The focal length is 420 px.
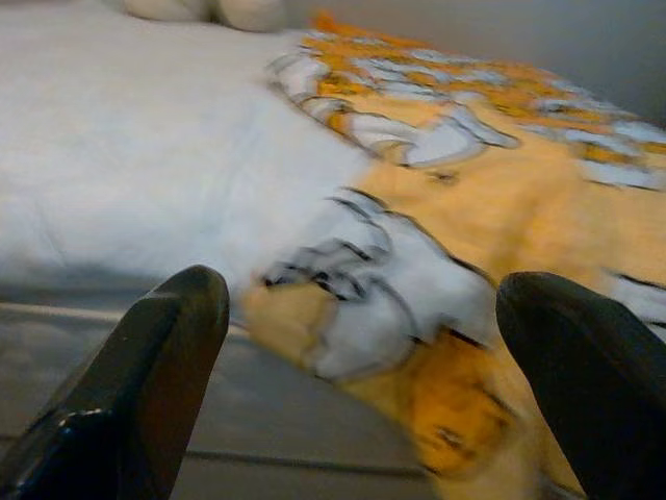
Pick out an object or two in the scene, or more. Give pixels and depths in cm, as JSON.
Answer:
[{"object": "yellow blanket", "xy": [415, 314], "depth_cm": 40.7}]

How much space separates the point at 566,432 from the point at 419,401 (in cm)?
37.8

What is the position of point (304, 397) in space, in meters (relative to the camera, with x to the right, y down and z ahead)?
(-0.030, 0.165, 0.464)

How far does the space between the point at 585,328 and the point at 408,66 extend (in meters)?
1.07

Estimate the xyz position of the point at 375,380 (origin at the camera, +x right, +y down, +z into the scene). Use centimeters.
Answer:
(4.3, 13.3, 41.9)

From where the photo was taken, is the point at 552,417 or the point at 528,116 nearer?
the point at 552,417

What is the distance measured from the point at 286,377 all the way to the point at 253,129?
0.40m

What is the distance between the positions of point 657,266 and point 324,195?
379 millimetres

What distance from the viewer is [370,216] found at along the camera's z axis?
0.46m

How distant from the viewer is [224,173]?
53.3 cm

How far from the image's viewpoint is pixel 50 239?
430mm

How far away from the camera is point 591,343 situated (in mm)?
69

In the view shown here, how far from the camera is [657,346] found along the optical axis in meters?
0.07

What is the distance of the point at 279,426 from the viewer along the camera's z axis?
48.5 cm

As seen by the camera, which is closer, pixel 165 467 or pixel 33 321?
pixel 165 467

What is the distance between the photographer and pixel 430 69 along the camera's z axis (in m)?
1.04

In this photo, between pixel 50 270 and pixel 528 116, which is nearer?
pixel 50 270

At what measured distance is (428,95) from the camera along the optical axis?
861 millimetres
